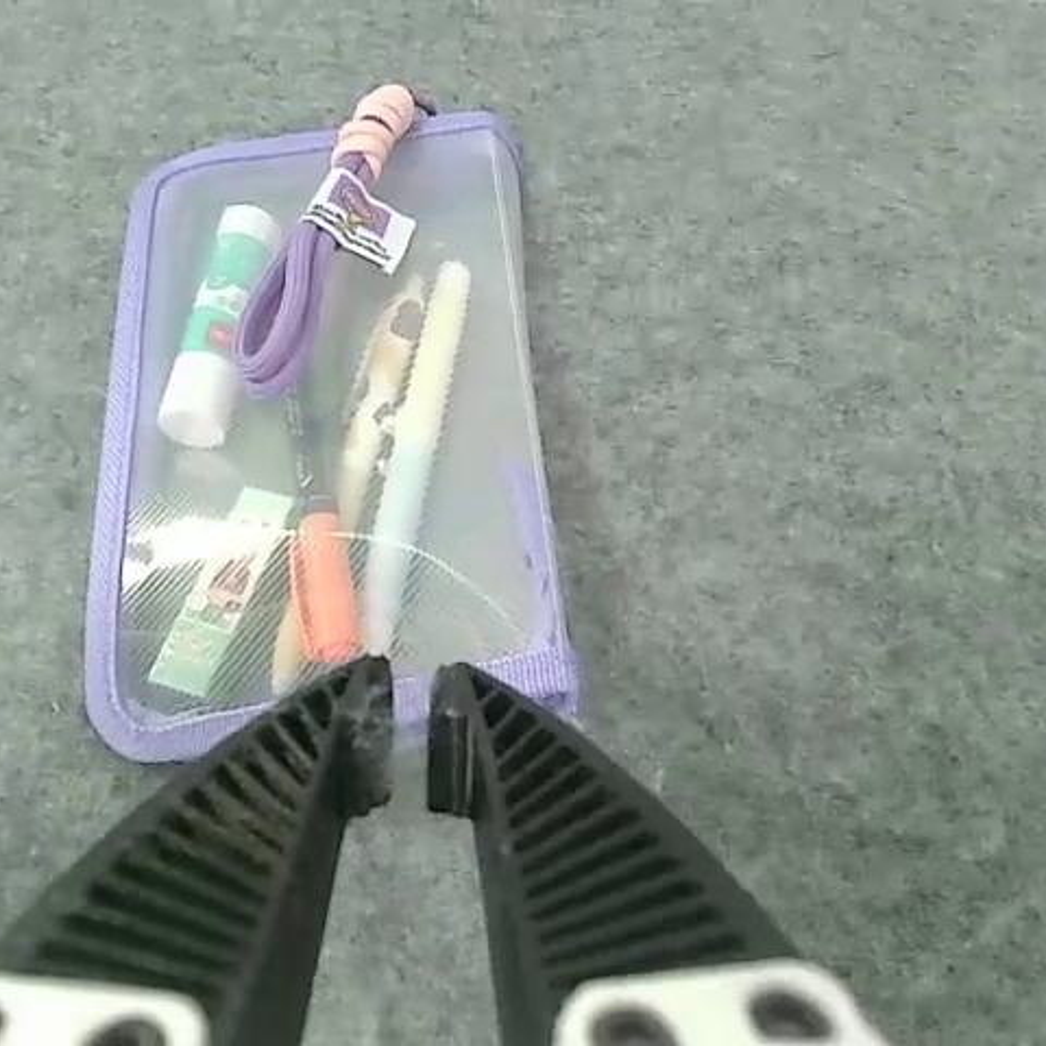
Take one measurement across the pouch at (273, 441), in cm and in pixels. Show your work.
Actual size ≈ 13.1 cm
Edge pixels: (101, 461), (534, 412)
Size in the image = √((534 − 101)² + (461 − 412)²) = 436 px
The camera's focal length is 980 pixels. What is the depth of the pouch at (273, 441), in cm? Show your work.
Distance = focal length × actual size ÷ size in the image = 980 × 13.1 ÷ 436 = 29.4 cm
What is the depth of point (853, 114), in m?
0.363
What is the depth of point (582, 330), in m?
0.315
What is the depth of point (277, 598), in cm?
27.0
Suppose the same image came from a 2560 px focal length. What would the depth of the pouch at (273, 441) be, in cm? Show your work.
Distance = focal length × actual size ÷ size in the image = 2560 × 13.1 ÷ 436 = 76.9 cm
